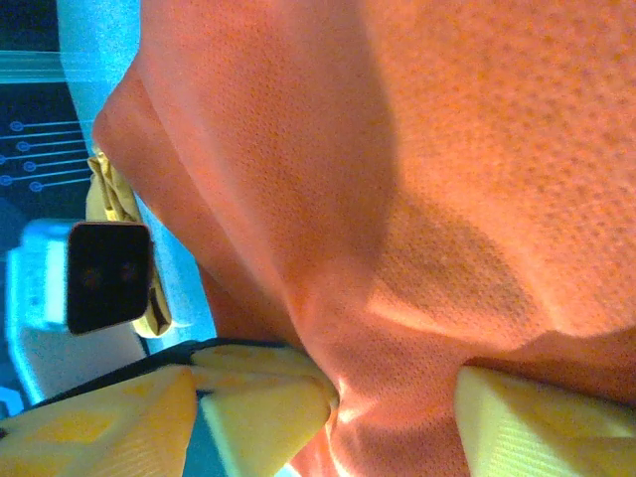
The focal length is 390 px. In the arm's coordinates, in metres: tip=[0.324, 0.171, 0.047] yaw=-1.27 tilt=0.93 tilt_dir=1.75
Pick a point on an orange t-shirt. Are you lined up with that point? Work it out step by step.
Orange t-shirt: pixel (394, 181)
Going straight down, the gripper lands at: (386, 354)
Offset right in the picture ≈ -0.001 m
Offset up in the picture ≈ 0.046 m
Picture right, in the arm's axes = (cos(yaw), sin(yaw)) = (cos(-1.27), sin(-1.27)) = (0.296, -0.955)
Picture up, in the arm's axes = (-sin(yaw), cos(yaw)) = (0.955, 0.296)
Move = offset right * picture right + offset up * picture up = -0.001 * (0.296, -0.955) + 0.046 * (0.955, 0.296) = (0.044, 0.015) m
New position = tip + move = (0.324, 0.171) + (0.044, 0.015) = (0.368, 0.186) m
Distance to move = sqrt(0.044^2 + 0.015^2) = 0.046 m
Lined up (within 0.02 m)? 0.046 >= 0.02, so no
